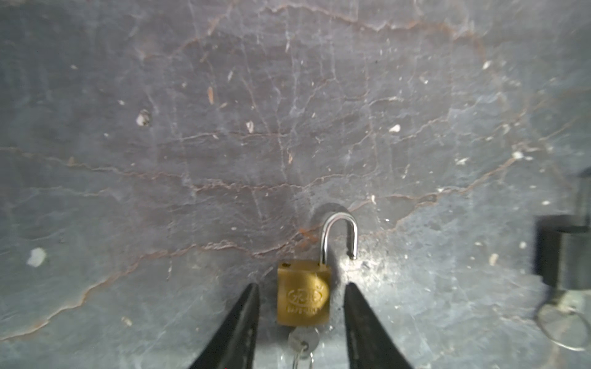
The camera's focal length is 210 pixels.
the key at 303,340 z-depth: 4.1 in
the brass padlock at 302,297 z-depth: 3.6 in
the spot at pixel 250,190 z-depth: 3.9 in
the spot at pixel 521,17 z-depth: 4.2 in
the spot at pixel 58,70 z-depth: 3.4 in
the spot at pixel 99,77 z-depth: 3.5 in
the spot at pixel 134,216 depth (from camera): 3.7 in
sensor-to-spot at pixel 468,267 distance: 4.4 in
